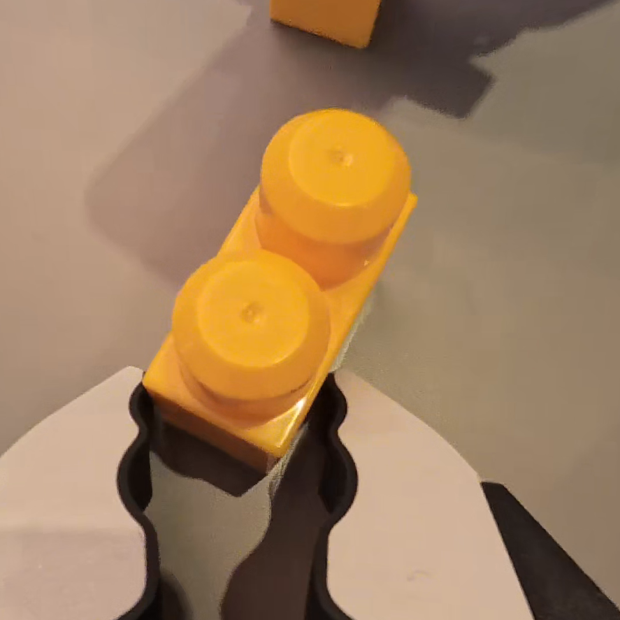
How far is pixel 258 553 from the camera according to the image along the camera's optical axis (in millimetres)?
130

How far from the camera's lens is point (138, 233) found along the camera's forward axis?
0.520 ft

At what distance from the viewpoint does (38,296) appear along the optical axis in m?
0.148

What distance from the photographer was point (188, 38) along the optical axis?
18.4 cm

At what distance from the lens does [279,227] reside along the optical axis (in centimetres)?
10.4

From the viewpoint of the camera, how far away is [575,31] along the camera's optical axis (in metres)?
0.201

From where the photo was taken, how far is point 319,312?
3.74 inches

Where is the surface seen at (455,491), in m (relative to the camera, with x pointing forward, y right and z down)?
(0.091, 0.023, 0.030)

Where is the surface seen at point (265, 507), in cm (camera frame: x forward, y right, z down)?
(13.5, -1.2, 5.0)

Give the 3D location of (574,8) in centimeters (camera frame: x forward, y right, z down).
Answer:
(20.5, 7.8, -8.9)

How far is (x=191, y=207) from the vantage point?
0.163m

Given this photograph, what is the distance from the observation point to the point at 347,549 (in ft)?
0.252
